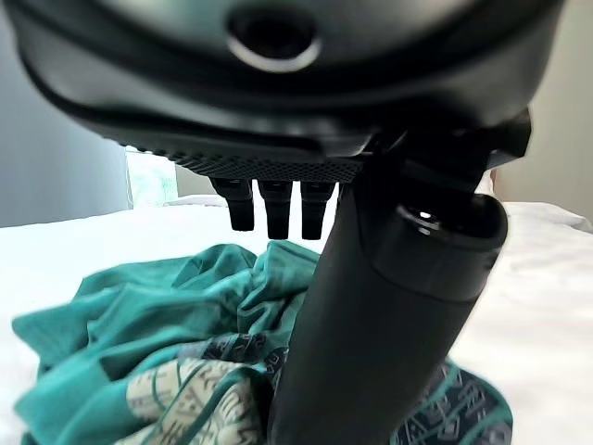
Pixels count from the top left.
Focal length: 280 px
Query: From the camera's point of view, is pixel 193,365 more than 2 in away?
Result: Yes
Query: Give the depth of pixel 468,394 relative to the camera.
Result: 5.2 in
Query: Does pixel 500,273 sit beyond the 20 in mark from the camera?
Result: No
